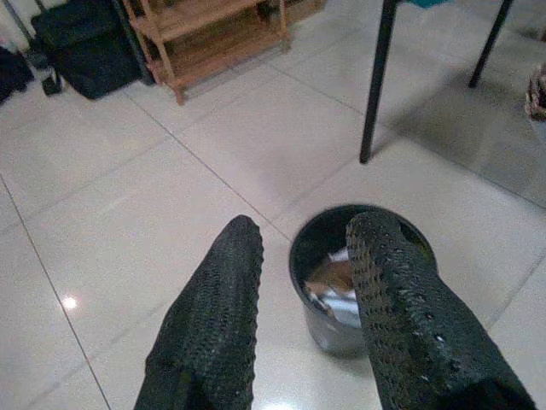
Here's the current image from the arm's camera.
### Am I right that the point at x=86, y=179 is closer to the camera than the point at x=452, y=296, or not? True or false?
false

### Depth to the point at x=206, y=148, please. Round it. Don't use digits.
one hundred eleven centimetres

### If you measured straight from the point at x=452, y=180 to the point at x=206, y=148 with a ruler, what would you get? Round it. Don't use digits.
seventy-four centimetres

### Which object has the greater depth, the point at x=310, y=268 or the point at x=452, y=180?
the point at x=452, y=180

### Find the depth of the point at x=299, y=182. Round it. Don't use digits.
one hundred centimetres

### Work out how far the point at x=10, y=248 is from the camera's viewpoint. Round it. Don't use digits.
ninety-five centimetres

